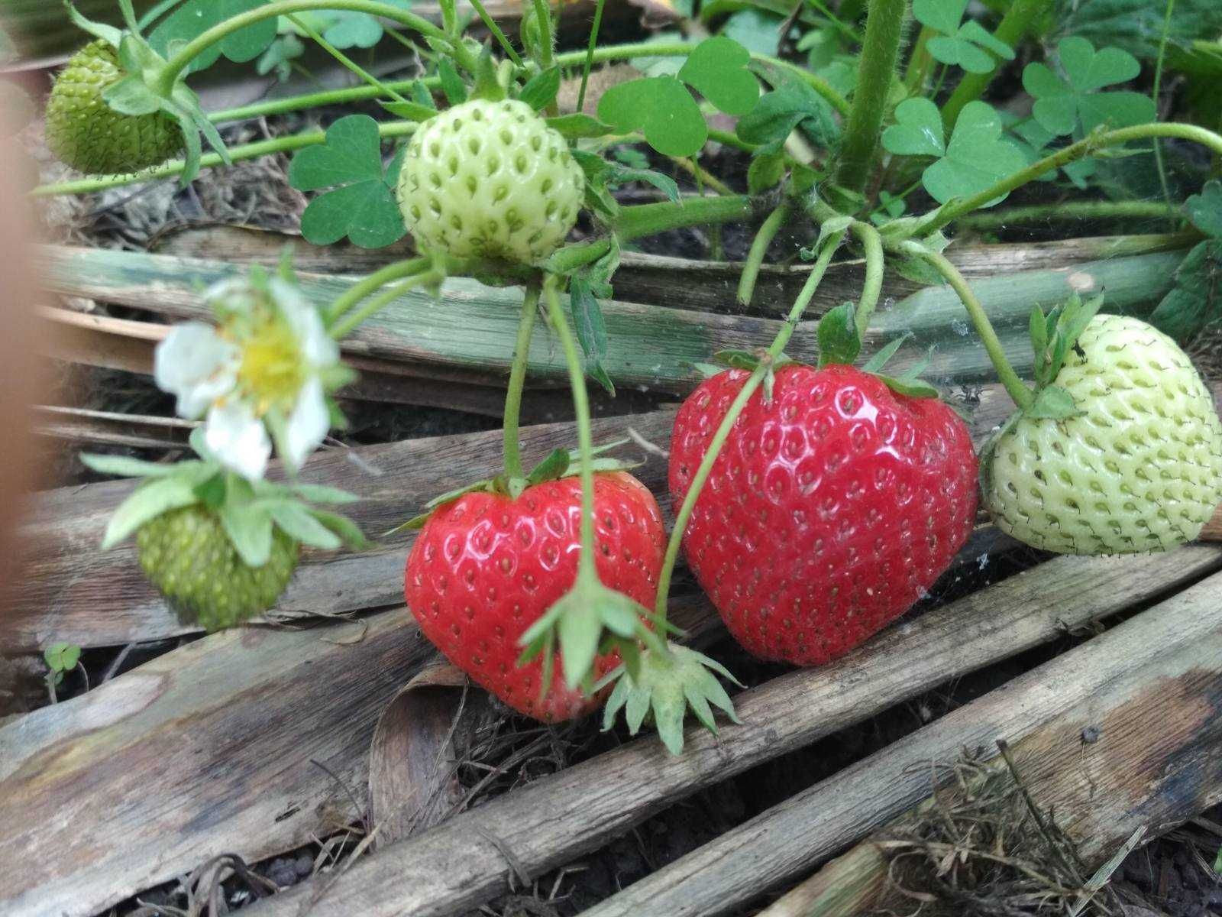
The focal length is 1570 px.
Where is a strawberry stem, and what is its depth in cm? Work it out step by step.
Pixel: (731, 422)
Endpoints: (654, 613), (841, 231)
Apparent size = sqrt((841 - 654)^2 + (613 - 231)^2) = 425 px
Physical size: about 5.3 cm
Distance from the camera = focal length * physical size / apparent size = 1570 * 5.3 / 425 = 19.6 cm
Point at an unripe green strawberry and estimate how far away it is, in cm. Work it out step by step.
Pixel: (489, 183)
Endpoints: (401, 170), (582, 197)
Apparent size = sqrt((582 - 401)^2 + (197 - 170)^2) = 183 px
Physical size: about 2.2 cm
Distance from the camera = focal length * physical size / apparent size = 1570 * 2.2 / 183 = 18.9 cm
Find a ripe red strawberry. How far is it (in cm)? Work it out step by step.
Pixel: (822, 505)
Endpoints: (696, 576), (963, 425)
Apparent size = sqrt((963 - 696)^2 + (576 - 425)^2) = 307 px
Physical size: about 4.0 cm
Distance from the camera = focal length * physical size / apparent size = 1570 * 4.0 / 307 = 20.5 cm
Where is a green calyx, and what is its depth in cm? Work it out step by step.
Pixel: (227, 503)
Endpoints: (81, 458), (360, 529)
Apparent size = sqrt((360 - 81)^2 + (529 - 458)^2) = 288 px
Physical size: about 3.2 cm
Distance from the camera = focal length * physical size / apparent size = 1570 * 3.2 / 288 = 17.4 cm
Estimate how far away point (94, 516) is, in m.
0.236
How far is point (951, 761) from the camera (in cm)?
20.7
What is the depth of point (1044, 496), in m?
0.211
